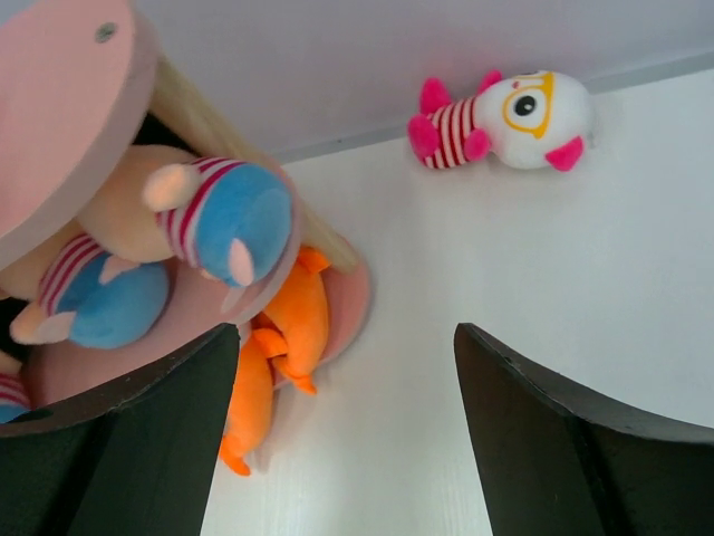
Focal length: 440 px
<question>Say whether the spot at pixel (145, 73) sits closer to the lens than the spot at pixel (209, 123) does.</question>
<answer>yes</answer>
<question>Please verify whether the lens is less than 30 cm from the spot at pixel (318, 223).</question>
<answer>no</answer>
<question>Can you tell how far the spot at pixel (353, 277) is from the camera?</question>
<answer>50.0 cm</answer>
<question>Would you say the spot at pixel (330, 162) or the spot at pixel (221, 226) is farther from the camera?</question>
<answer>the spot at pixel (330, 162)</answer>
